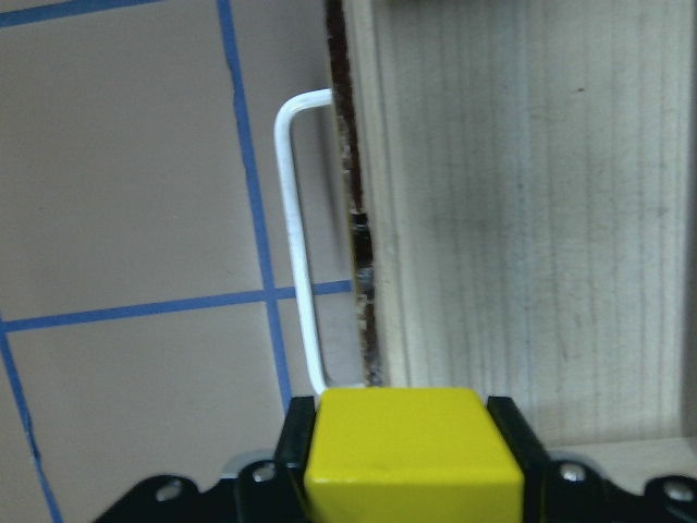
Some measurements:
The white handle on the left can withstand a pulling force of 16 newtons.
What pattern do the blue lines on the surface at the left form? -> A grid
Checking: how far is the yellow block @ <410, 458> from my camera right now? -> 119 mm.
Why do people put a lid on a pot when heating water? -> A lid traps heat so the water boils faster.
Please tell me the depth of pixel <199, 222> as seen from the camera. -> 409 mm.
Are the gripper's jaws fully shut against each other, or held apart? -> Held apart
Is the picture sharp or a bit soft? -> A bit soft
Report the depth value at the open drawer @ <523, 219>. -> 286 mm.
Report the depth value at pixel <633, 255>. -> 286 mm.
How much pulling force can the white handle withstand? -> 16 newtons
